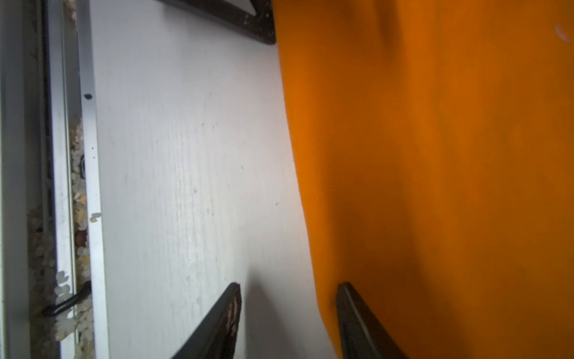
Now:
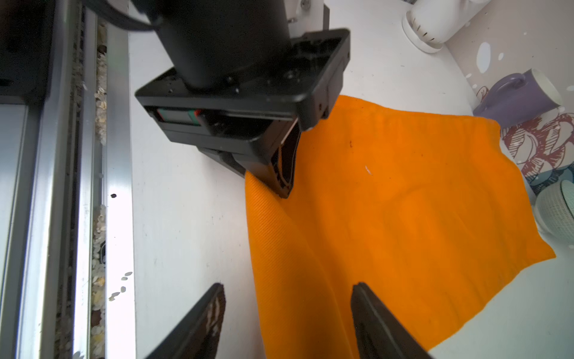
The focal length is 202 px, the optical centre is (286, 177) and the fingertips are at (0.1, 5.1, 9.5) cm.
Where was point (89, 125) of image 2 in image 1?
[55, 4]
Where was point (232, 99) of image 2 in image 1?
out of view
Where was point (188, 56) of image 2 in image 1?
out of view
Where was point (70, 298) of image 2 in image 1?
[51, 213]
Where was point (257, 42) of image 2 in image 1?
out of view
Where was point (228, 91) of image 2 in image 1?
out of view
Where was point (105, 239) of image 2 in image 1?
[84, 150]
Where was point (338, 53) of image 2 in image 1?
out of view
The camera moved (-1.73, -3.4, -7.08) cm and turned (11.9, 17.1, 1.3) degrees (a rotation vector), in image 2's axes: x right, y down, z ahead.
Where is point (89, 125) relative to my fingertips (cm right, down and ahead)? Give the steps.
In image 1: (55, 4)
Lens distortion: small
With the camera's turn undone = (55, 4) rotated by (-11.9, -17.1, -1.3) degrees = (-89, 9)
Shift in x = -89 - 89 = -178 px
Pixels from centre = -89 - 286 = -375 px
Depth = (focal length * move right - pixels from centre * move ahead) / shift = (202 * (-1.73) - (-375) * (-7.08)) / (-178) = (-349.46 - 2655) / (-178) = -3004.46 / (-178) = 16.9 cm
Right of the camera: about -16.6 cm
Down from the camera: about -4.1 cm
Offset = (right, down, depth) - fingertips = (-16.6, -4.1, 16.9) - (0.1, 5.1, 9.5) = (-16.7, -9.2, 7.4) cm
Would the fingertips close on that exact spot? no
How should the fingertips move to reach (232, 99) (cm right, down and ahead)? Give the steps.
In image 1: out of view, so can't triangulate
Estimated depth: about 8.2 cm
Right of the camera: about -2.2 cm
Down from the camera: about -3.0 cm
Offset = (right, down, depth) - fingertips = (-2.2, -3.0, 8.2) - (0.1, 5.1, 9.5) = (-2.3, -8.1, -1.3) cm
Would the fingertips close on that exact spot? no
